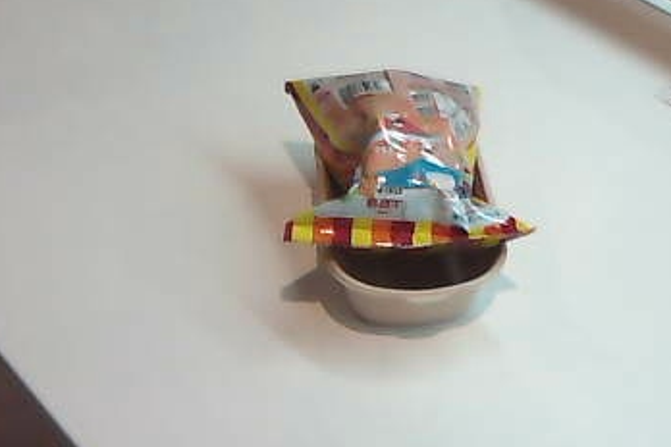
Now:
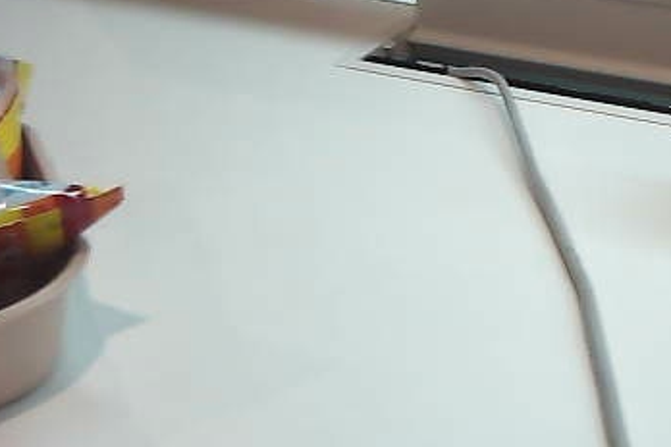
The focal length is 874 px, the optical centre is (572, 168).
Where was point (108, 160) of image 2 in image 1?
[500, 148]
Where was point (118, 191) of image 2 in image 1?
[533, 228]
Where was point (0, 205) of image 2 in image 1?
[475, 223]
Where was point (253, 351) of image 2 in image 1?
[572, 333]
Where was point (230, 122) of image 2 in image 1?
[577, 135]
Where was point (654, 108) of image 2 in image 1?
out of view
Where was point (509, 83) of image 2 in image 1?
out of view
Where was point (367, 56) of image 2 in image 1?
out of view
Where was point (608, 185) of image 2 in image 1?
out of view
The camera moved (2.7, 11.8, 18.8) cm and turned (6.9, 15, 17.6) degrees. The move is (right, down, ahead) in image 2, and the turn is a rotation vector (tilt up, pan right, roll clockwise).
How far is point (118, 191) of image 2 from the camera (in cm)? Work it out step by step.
Same point in image 1: (533, 228)
Lens distortion: small
Corrected for the turn = (533, 228) rotated by (-6.9, -15, -17.6) degrees = (335, 385)
Disparity in x = 335 − 118 = 217 px
Pixels from centre = 335 − 572 = -237 px
Depth = (focal length × move right − pixels from centre × move ahead) / disparity = (874 × 2.7 − (-237) × 18.8) / 217 = (2359.8 − (-4455.6)) / 217 = 6815.4 / 217 = 31.4 cm
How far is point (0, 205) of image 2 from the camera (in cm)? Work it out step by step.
Same point in image 1: (475, 223)
Lens distortion: small
Corrected for the turn = (475, 223) rotated by (-6.9, -15, -17.6) degrees = (271, 402)
Disparity in x = 271 − 0 = 271 px
Pixels from centre = 271 − 572 = -301 px
Depth = (focal length × move right − pixels from centre × move ahead) / disparity = (874 × 2.7 − (-301) × 18.8) / 271 = (2359.8 − (-5658.8)) / 271 = 8018.6 / 271 = 29.6 cm
